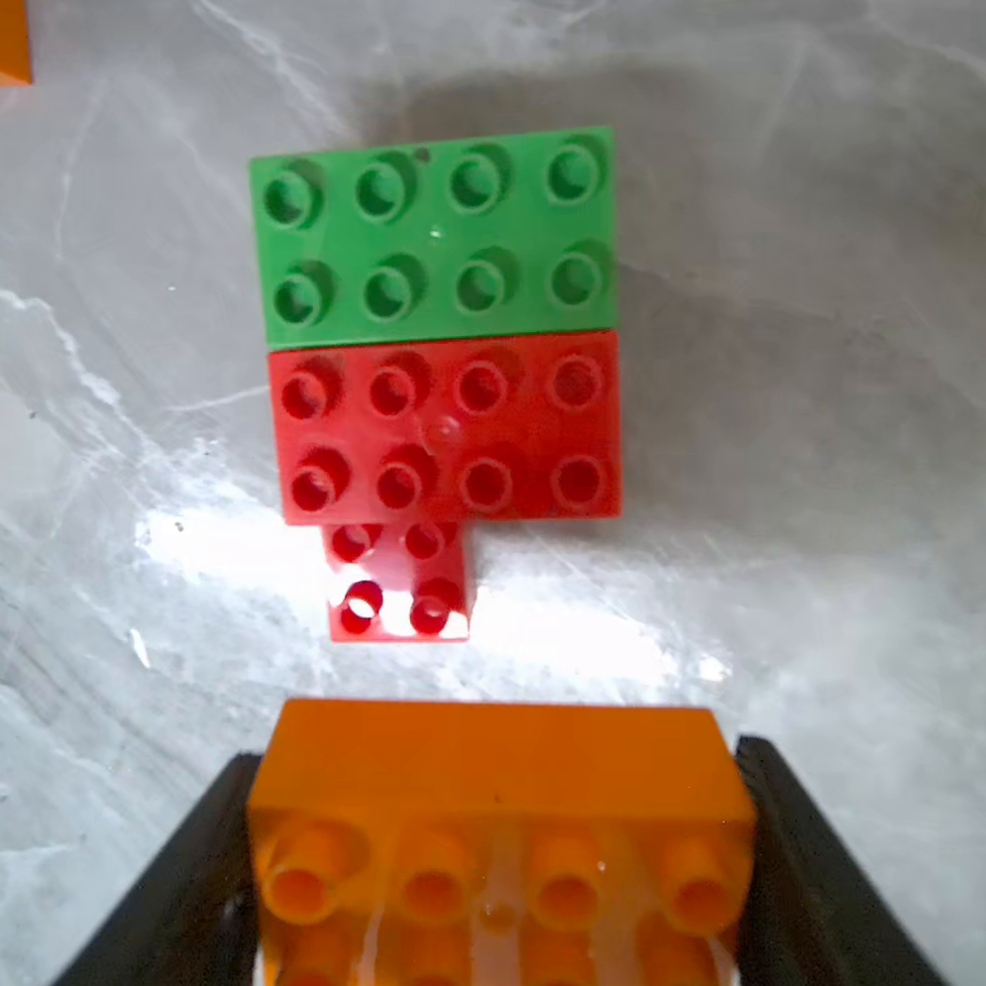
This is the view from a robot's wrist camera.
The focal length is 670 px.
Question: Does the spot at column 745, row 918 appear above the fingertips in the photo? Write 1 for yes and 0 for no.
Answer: 0

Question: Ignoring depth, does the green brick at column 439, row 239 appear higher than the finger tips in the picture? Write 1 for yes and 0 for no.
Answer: 1

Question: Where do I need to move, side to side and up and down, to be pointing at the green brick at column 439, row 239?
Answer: Left by 0.004 meters; up by 0.061 meters

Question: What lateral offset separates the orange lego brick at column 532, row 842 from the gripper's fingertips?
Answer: Right by 0.009 meters

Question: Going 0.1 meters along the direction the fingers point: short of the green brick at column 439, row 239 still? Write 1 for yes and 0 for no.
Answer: 0

